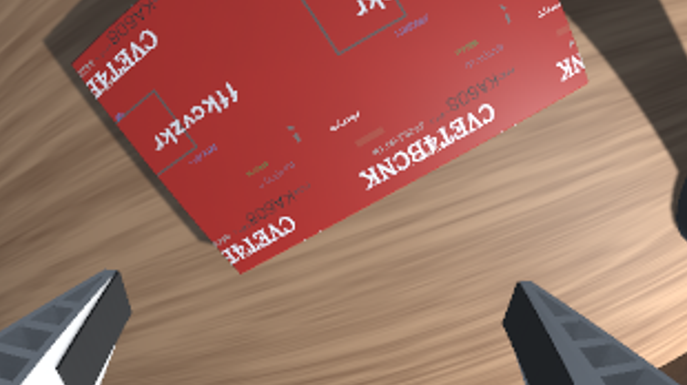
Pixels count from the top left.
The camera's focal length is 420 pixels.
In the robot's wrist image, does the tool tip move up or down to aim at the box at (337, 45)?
Up.
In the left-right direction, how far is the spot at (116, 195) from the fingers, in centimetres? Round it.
Left by 12 centimeters.
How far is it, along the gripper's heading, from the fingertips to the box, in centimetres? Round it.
11 centimeters.
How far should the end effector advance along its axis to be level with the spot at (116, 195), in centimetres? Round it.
13 centimeters.
